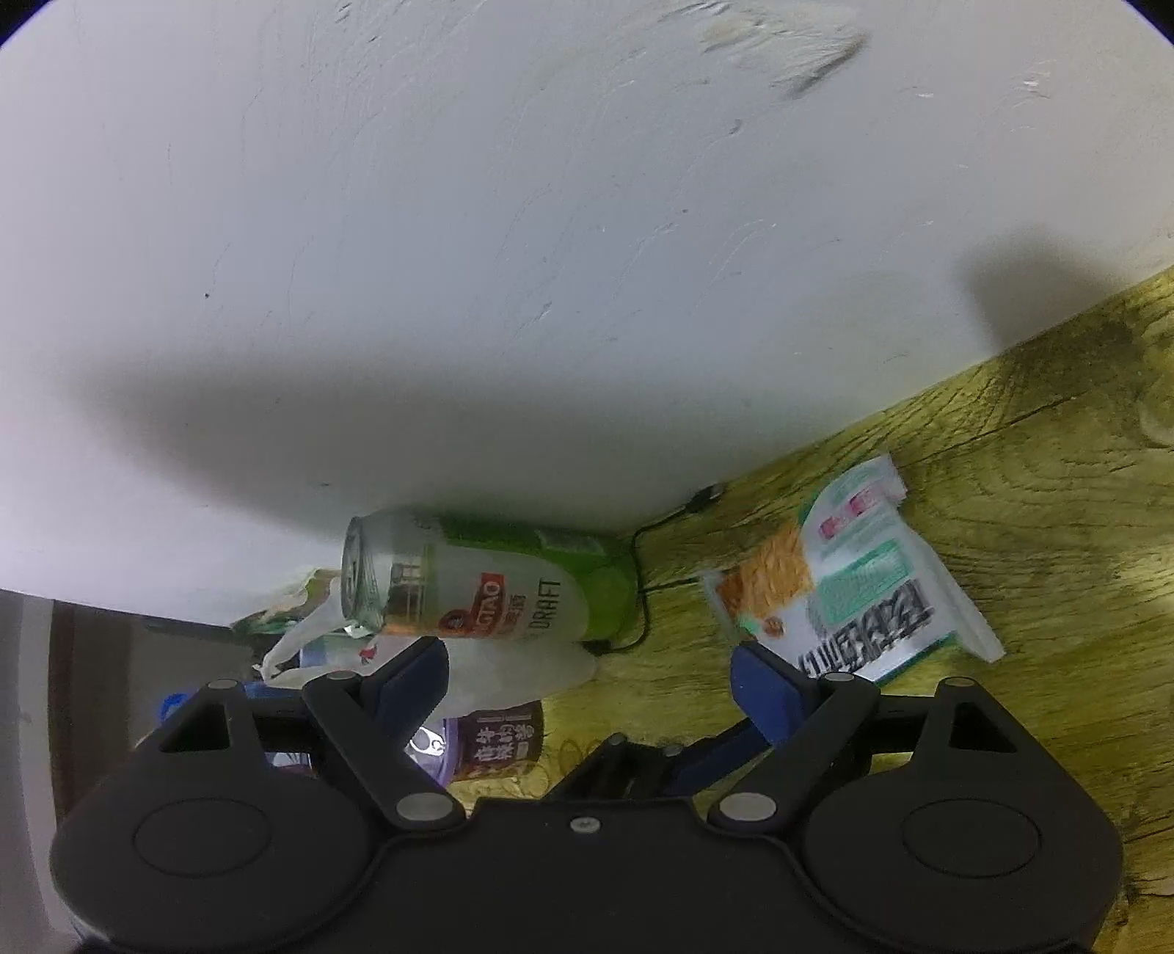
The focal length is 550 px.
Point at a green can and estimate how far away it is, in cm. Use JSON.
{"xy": [417, 574], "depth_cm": 24.8}
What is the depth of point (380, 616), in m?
0.247
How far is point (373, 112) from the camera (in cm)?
7.7
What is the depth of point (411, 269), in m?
0.122
